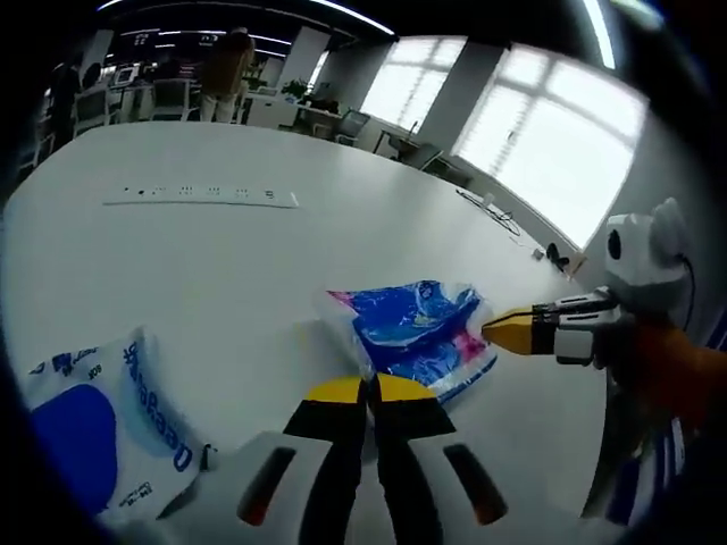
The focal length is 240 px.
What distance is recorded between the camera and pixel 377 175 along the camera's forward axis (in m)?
0.664

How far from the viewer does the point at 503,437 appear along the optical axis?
0.511ft

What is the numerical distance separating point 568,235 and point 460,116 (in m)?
1.721

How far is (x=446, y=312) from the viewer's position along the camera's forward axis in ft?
0.577

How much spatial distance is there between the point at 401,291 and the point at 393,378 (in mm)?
92

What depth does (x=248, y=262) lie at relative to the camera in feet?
0.668

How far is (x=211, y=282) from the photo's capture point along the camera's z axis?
169 millimetres

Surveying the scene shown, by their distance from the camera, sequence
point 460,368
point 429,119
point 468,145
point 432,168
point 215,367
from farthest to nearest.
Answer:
point 429,119
point 468,145
point 432,168
point 460,368
point 215,367

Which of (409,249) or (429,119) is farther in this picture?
(429,119)

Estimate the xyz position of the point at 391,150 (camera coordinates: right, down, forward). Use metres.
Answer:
(0.280, -1.571, 2.856)

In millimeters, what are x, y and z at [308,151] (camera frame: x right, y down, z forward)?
(-172, -332, 595)

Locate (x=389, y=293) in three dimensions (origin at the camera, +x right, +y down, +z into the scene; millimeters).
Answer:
(15, 18, 182)

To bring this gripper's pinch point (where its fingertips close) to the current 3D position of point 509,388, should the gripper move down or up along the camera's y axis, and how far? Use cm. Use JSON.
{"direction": "down", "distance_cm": 8.2}

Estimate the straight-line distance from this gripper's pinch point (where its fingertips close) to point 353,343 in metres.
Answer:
0.013

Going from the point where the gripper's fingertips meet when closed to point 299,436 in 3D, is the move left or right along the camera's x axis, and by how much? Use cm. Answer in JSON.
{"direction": "left", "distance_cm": 2.1}

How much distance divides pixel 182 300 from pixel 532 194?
2.397 meters

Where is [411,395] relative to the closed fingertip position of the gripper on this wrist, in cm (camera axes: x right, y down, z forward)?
(2.0, 0.2, -3.4)

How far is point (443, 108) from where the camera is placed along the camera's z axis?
2320 millimetres

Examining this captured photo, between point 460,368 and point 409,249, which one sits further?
point 409,249

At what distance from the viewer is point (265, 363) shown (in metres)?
0.141

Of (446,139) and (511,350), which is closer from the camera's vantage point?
(511,350)

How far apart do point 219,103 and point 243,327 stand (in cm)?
266.1

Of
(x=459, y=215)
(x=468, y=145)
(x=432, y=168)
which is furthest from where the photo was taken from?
(x=468, y=145)

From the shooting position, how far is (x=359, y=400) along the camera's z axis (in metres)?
0.088

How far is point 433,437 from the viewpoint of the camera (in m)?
0.060

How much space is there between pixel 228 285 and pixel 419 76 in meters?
3.852

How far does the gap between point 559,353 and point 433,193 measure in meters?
0.753
